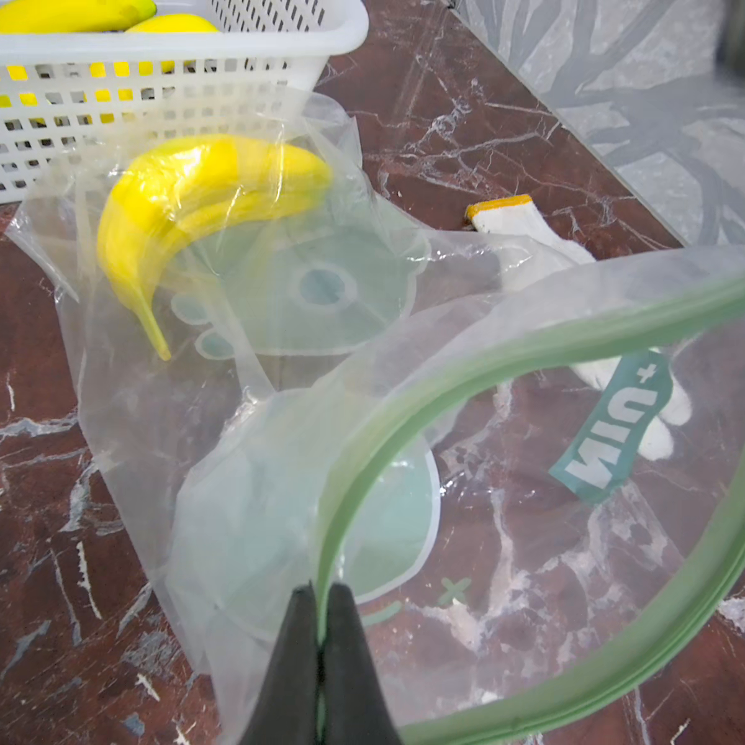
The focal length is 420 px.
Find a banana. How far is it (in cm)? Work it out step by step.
Location: (194, 194)
Edges: (117, 295), (266, 140)
Size in pixels = sqrt((266 - 117)^2 + (295 - 140)^2) = 215 px
Real size ≈ 12.0 cm
Distance = focal length * real size / size in pixels = 420 * 12.0 / 215 = 23.4 cm
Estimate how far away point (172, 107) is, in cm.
22.6
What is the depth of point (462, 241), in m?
0.320
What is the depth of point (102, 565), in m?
0.185
